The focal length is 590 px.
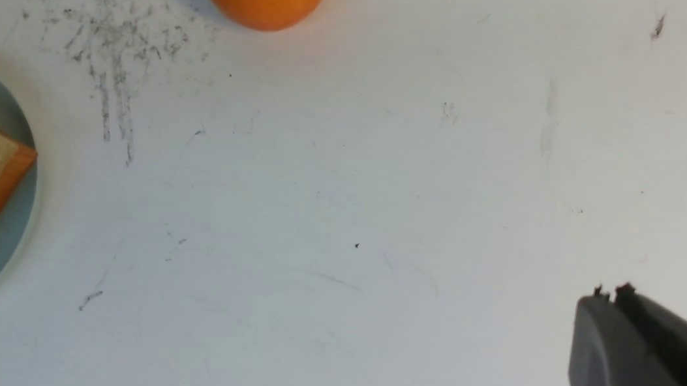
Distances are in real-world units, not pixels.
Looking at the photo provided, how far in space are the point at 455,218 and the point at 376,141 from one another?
7.1cm

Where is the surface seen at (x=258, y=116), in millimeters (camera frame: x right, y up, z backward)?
(-56, 51, -396)

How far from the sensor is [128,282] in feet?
1.234

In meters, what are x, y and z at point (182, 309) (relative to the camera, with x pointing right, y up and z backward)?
(-0.098, -0.072, -0.370)

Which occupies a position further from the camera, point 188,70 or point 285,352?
point 188,70

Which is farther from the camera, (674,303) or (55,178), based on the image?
(55,178)

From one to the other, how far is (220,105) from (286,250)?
0.353ft

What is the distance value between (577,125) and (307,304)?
20.9 cm

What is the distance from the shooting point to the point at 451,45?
0.400 metres

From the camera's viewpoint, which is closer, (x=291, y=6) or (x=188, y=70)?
(x=291, y=6)

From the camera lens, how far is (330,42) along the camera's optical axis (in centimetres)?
40.5

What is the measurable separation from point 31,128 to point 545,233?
0.336 metres

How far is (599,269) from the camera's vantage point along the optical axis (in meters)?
0.360

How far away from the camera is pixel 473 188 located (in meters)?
0.376

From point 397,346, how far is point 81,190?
8.80 inches

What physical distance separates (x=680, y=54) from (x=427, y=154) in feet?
0.610

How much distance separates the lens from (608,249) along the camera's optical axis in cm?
36.2

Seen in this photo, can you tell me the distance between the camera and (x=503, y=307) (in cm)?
35.8

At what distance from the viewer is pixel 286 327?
14.33 inches

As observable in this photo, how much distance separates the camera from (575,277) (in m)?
0.360

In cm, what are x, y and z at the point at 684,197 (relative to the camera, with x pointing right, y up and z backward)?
(21.8, -0.3, -36.7)
